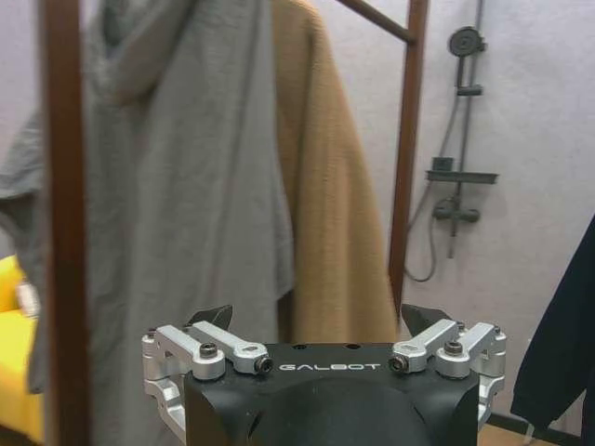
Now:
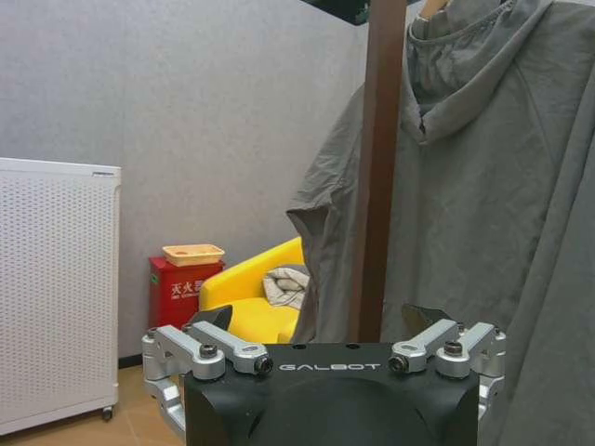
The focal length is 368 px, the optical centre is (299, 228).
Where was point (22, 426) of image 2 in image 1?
out of view
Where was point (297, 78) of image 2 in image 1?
hidden
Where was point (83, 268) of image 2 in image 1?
out of view
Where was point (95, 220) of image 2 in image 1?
out of view
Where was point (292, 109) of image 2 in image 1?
hidden
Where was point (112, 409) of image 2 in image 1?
out of view
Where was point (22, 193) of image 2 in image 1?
out of view
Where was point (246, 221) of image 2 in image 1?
hidden
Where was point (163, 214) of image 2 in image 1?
out of view
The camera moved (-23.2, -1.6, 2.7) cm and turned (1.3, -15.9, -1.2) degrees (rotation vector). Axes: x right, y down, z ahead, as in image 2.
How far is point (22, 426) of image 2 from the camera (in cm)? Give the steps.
Same point in image 1: out of view, so can't triangulate
Depth ~ 138.4 cm
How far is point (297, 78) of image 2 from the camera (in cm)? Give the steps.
Same point in image 1: hidden, so can't triangulate
Depth ~ 233.2 cm
